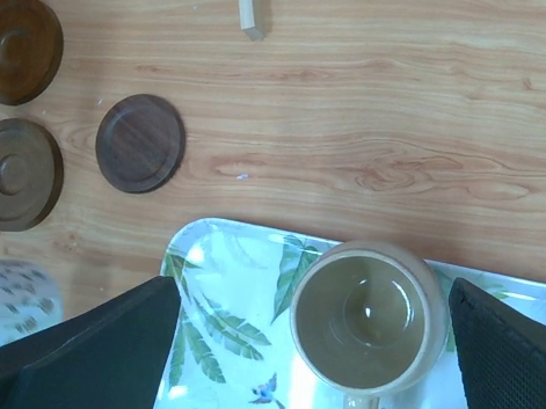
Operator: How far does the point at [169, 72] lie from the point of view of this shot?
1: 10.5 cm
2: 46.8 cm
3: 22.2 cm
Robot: 2
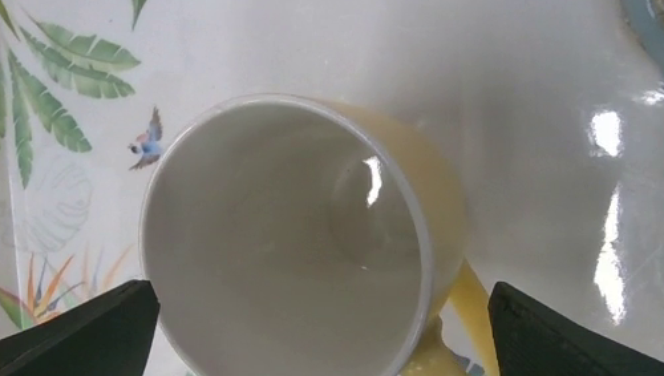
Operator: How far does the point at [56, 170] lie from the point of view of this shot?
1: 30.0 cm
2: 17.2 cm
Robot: 1
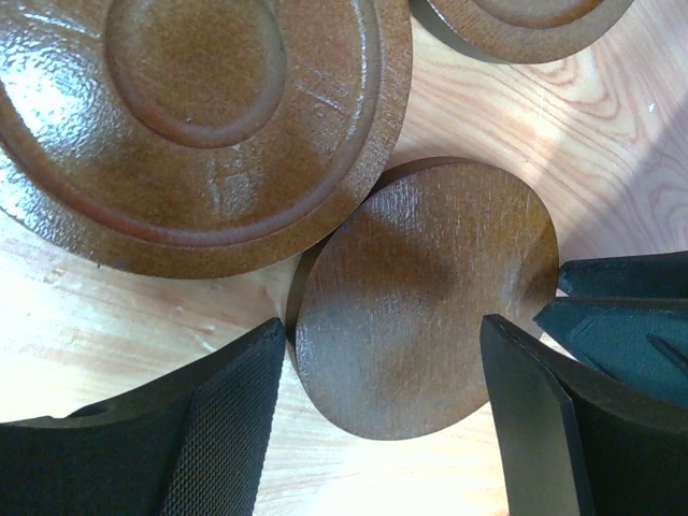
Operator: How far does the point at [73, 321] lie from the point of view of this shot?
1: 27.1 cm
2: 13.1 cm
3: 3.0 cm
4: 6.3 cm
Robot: 2
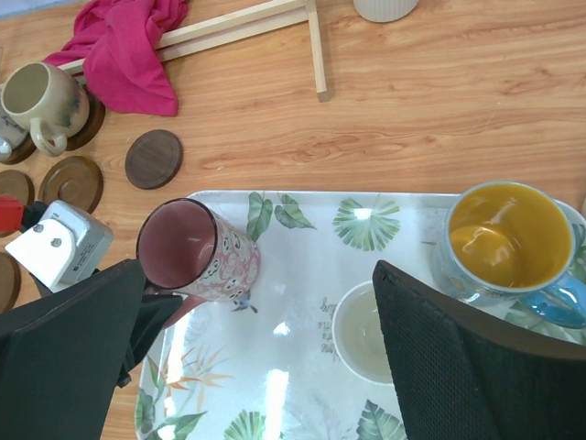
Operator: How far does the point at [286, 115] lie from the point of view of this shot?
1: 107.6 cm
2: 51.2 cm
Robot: 2
